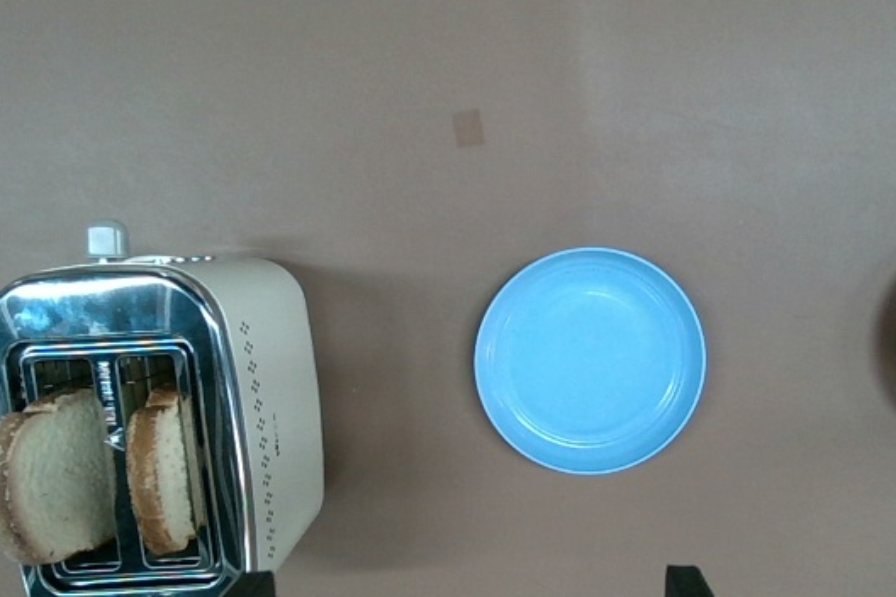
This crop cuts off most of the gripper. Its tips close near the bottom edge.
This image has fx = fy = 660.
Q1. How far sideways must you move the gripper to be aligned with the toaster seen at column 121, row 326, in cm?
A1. Left: 22.9 cm

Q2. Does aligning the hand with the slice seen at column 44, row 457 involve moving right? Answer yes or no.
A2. No

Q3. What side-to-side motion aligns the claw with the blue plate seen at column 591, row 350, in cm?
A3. Right: 7.6 cm

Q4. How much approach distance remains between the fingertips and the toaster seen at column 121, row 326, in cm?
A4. 23.5 cm

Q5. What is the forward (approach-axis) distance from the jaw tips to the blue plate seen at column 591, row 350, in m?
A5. 0.418 m

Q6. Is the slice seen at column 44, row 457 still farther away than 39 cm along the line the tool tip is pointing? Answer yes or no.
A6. No

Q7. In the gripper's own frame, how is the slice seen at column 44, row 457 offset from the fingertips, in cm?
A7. Left: 26.9 cm, then down: 3.1 cm, then forward: 21.9 cm

